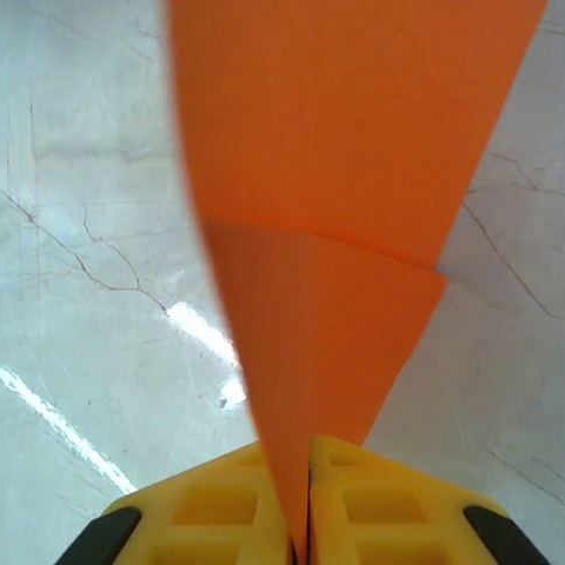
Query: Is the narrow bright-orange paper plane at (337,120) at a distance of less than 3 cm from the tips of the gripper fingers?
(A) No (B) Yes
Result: (A) No
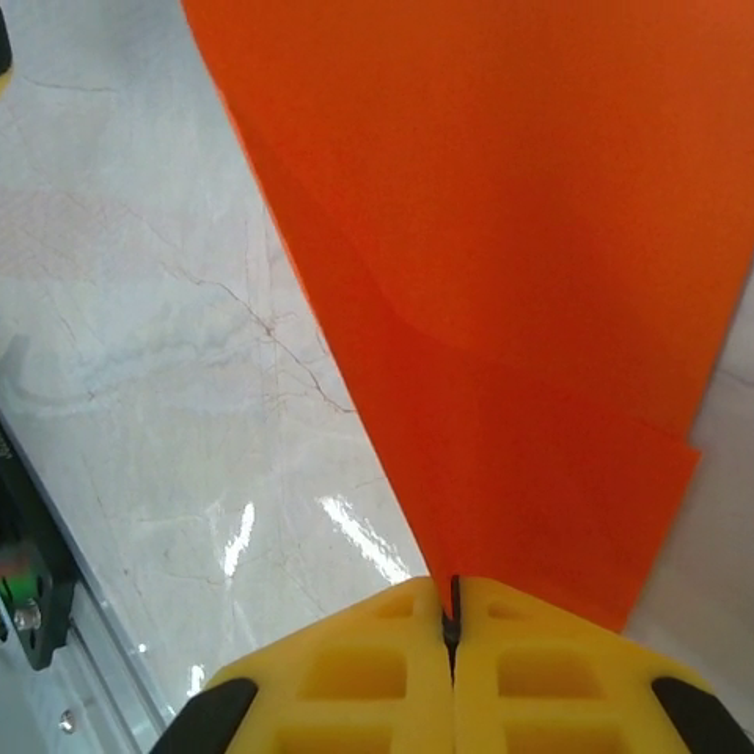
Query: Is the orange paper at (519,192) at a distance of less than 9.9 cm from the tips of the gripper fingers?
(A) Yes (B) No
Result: (A) Yes
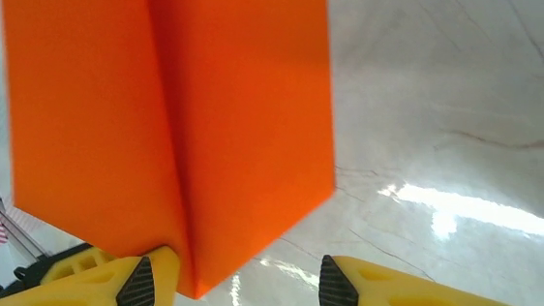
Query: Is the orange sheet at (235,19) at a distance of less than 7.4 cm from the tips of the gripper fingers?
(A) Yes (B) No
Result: (B) No
